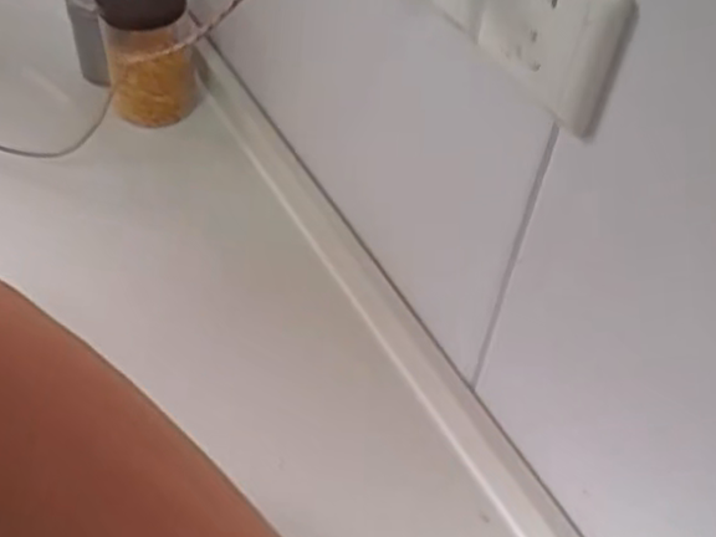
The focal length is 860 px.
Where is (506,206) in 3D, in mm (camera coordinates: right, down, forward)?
(121, -52, 701)

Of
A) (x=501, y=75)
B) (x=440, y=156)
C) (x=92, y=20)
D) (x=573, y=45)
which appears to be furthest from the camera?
(x=92, y=20)

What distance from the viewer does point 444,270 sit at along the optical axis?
2.609ft

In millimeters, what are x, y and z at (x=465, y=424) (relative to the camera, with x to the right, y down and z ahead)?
(83, 117, 679)

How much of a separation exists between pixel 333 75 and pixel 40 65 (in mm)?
409

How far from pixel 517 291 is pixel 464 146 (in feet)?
0.463

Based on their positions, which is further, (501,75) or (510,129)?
(510,129)

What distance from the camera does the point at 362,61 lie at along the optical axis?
0.622 meters

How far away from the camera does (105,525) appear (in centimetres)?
23.0

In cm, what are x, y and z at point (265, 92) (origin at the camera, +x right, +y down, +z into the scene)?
(-8.2, -15.8, 75.0)

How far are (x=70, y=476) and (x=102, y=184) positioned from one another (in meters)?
0.628

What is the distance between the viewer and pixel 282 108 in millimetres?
741

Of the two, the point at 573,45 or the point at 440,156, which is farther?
the point at 440,156

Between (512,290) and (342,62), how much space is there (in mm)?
212

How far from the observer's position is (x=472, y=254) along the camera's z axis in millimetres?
763

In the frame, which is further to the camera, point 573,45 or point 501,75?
point 501,75

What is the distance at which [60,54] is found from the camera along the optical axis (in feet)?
2.962

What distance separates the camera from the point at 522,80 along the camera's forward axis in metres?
0.439

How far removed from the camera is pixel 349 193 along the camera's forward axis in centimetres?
78.1

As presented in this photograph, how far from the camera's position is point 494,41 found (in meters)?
0.451

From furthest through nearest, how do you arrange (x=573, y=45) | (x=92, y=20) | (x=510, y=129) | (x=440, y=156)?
1. (x=92, y=20)
2. (x=440, y=156)
3. (x=510, y=129)
4. (x=573, y=45)

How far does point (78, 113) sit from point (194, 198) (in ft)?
0.554

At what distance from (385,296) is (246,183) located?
0.181 m
